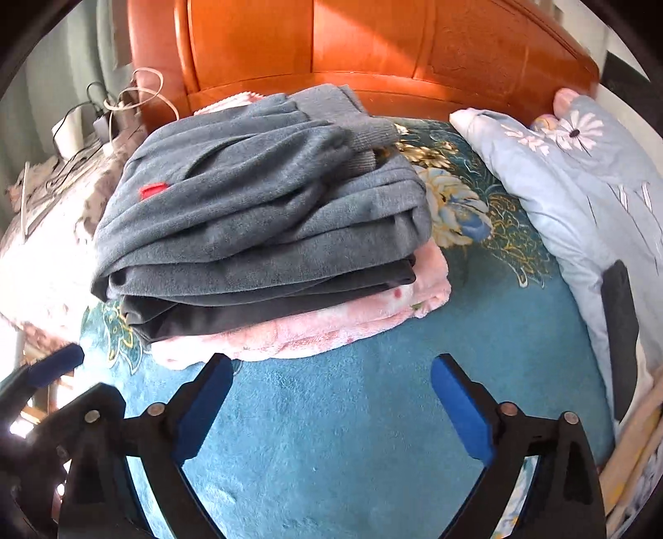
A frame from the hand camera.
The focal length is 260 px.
Q: Of the two, the point at (435,167) and the point at (335,410), which one is farther back?
A. the point at (435,167)
B. the point at (335,410)
A: A
Q: Checking: how far is the point at (235,206) from my camera right now?
A. 6.0 cm
B. 13.2 cm
A: B
Q: What distance separates the point at (413,307) from the camera?
A. 23.9 cm
B. 51.7 cm
A: A
Q: What's the z-distance of the point at (441,459) from the camera?
A. 12.8 cm
B. 19.7 cm
A: B
